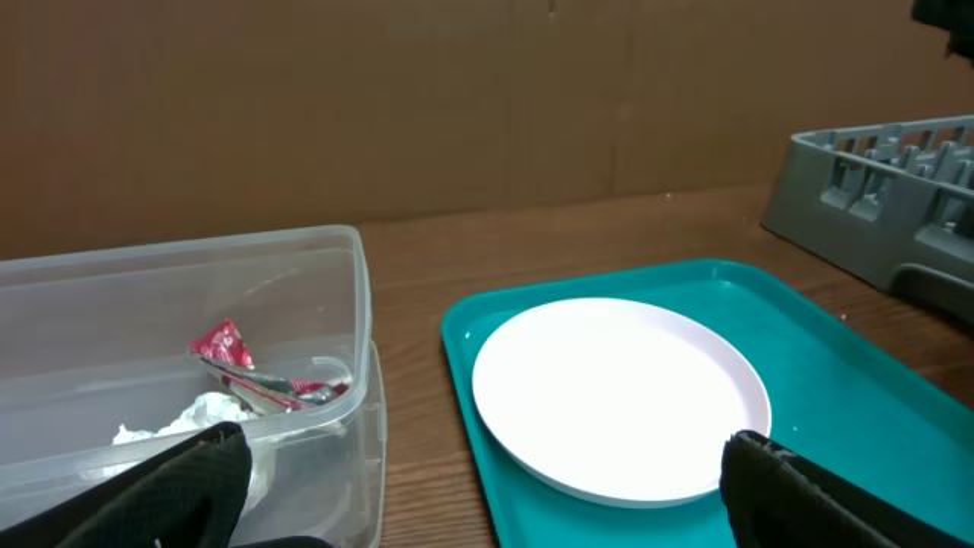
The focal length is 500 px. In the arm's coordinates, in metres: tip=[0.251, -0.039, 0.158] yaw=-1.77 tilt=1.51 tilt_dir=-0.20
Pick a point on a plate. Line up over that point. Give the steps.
Plate: pixel (617, 390)
Where the gripper would land: below the picture
Gap right in the picture ≈ 0.088 m
Gap up in the picture ≈ 0.190 m
Picture right, in the arm's axes = (cos(yaw), sin(yaw)) = (cos(-1.77), sin(-1.77)) = (-0.198, -0.980)
Picture up, in the arm's axes = (-sin(yaw), cos(yaw)) = (0.980, -0.198)
Move = gap right × picture right + gap up × picture up = 0.088 × (-0.198, -0.980) + 0.190 × (0.980, -0.198) = (0.169, -0.124) m
Target = tip + move = (0.251, -0.039) + (0.169, -0.124) = (0.420, -0.163) m
Distance to move = √(0.169² + (-0.124)²) = 0.210 m
Lined up before moving (within 0.02 m)? 0.210 ≥ 0.02, so no
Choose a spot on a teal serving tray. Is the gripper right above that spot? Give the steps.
Teal serving tray: pixel (868, 419)
Where the gripper would land: below the picture
Gap right in the picture ≈ 0.246 m
Gap up in the picture ≈ 0.164 m
Picture right, in the arm's axes = (cos(yaw), sin(yaw)) = (cos(-1.77), sin(-1.77)) = (-0.198, -0.980)
Picture up, in the arm's axes = (-sin(yaw), cos(yaw)) = (0.980, -0.198)
Move = gap right × picture right + gap up × picture up = 0.246 × (-0.198, -0.980) + 0.164 × (0.980, -0.198) = (0.112, -0.274) m
Target = tip + move = (0.251, -0.039) + (0.112, -0.274) = (0.363, -0.313) m
Distance to move = √(0.112² + (-0.274)²) = 0.296 m
Lined up (within 0.02 m)? 0.296 ≥ 0.02, so no
